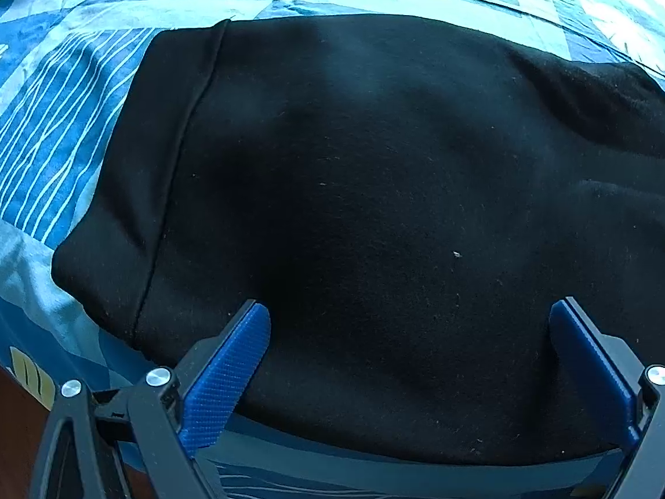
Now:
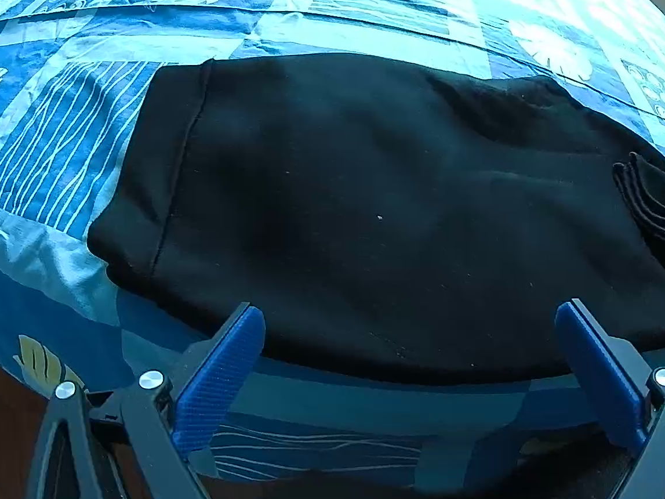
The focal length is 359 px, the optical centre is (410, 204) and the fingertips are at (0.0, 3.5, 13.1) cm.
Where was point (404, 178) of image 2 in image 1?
[489, 189]
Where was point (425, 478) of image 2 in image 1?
out of view
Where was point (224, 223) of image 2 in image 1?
[232, 252]
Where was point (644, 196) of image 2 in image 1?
out of view
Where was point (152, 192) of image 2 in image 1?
[136, 203]
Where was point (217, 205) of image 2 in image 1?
[223, 224]
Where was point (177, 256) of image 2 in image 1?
[169, 301]
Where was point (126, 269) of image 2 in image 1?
[101, 315]
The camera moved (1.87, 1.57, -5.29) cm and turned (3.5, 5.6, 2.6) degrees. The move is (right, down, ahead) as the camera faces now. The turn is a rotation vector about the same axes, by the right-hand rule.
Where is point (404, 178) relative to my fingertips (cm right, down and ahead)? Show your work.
Match in image 1: (489, 189)
Lens distortion: small
Corrected for the turn = (489, 189) rotated by (-3.5, -5.6, -2.6) degrees = (453, 208)
Disparity in x = 453 - 404 = 49 px
Pixels from centre = 453 - 410 = 43 px
Depth = (focal length * move right - pixels from centre * move ahead) / disparity = (359 * 1.87 - 43 * (-5.29)) / 49 = (671.33 - (-227.47)) / 49 = 898.8 / 49 = 18.3 cm
Right of the camera = (x - centre x) * depth / focal length = (404 - 410) * 18.3 / 359 = -0.3 cm
Down from the camera = (y - centre y) * depth / focal length = (178 - 204) * 18.3 / 359 = -1.3 cm
From the fingertips = (right, down, depth) - fingertips = (-0.3, -1.3, 18.3) - (0.0, 3.5, 13.1) = (-0.3, -4.8, 5.2) cm
If I closed now, would that point be between the fingertips? no
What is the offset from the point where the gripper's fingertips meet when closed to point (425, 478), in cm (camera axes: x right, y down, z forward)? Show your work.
Match in image 1: out of view, so can't triangulate
Depth by eye ≈ 20.3 cm
Right of the camera ≈ 1.1 cm
Down from the camera ≈ 19.8 cm
From the fingertips = (right, down, depth) - fingertips = (1.1, 19.8, 20.3) - (0.0, 3.5, 13.1) = (1.1, 16.3, 7.2) cm
If I closed now, would that point be between the fingertips? no
